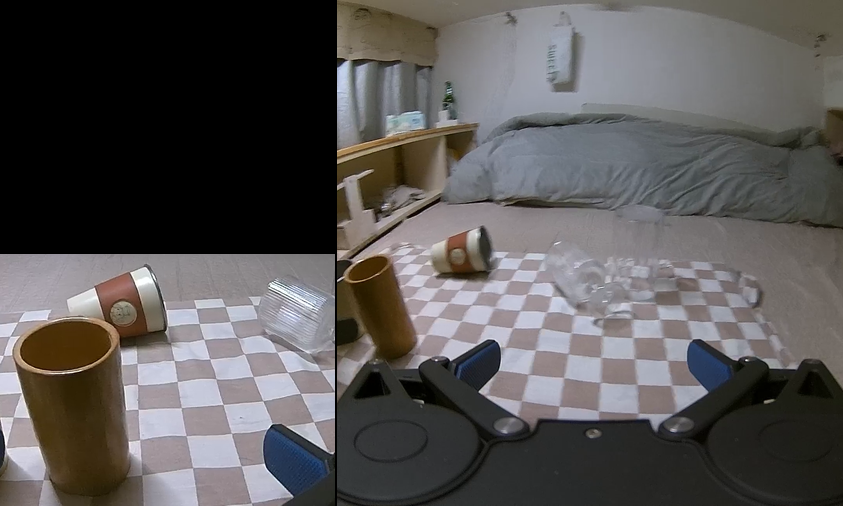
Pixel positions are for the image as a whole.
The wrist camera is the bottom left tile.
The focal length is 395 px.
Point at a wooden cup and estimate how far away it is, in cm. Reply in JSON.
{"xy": [74, 404], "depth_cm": 23.1}
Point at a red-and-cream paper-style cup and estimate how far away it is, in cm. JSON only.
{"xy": [122, 306], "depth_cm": 42.6}
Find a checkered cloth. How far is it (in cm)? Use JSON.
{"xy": [214, 399], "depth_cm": 36.2}
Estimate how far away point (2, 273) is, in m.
0.823
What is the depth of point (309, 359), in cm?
40.5
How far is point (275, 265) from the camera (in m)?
0.834
